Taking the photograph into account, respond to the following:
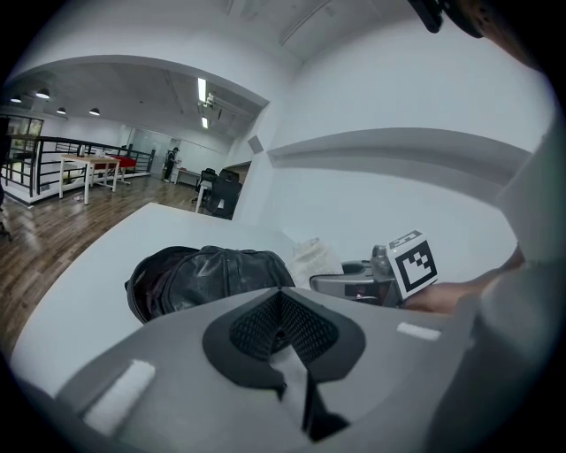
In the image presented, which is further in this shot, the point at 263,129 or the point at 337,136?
the point at 263,129

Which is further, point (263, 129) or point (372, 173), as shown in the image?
point (263, 129)

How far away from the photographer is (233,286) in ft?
0.837

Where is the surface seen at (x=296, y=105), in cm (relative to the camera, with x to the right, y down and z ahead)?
(18.3, -126.1, 113.7)

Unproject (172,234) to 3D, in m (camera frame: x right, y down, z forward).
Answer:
(-0.440, 0.044, 0.467)

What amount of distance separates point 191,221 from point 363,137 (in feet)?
3.358

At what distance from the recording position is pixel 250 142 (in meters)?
1.629

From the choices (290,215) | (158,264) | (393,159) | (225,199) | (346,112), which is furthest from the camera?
(225,199)

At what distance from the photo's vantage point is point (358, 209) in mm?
649

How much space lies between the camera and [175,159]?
406.7 centimetres

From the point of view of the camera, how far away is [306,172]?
1062 millimetres

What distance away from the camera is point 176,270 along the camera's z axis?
252 millimetres

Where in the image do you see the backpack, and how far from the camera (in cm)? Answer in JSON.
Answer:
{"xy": [208, 275], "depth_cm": 27.7}

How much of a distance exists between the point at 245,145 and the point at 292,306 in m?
3.619

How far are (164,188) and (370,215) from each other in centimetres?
550.6

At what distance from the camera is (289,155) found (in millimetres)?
1331

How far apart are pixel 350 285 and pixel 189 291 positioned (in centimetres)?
28.6

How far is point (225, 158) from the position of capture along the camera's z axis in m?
4.865
